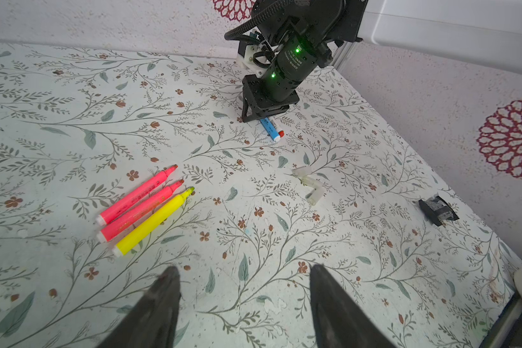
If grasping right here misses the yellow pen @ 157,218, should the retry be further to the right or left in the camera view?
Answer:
left
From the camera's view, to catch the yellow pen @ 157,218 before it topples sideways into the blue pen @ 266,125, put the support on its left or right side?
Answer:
right
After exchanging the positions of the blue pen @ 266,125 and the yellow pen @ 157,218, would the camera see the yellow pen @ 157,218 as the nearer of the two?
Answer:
no
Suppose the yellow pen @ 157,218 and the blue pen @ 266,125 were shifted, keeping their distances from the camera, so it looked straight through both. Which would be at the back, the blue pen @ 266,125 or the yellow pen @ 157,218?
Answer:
the blue pen
